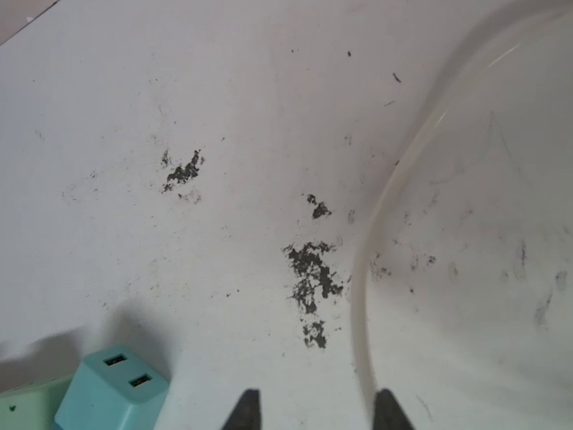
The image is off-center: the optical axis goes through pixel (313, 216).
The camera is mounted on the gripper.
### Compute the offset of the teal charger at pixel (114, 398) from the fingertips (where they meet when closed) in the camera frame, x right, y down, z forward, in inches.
(-3.7, 1.2, 2.4)

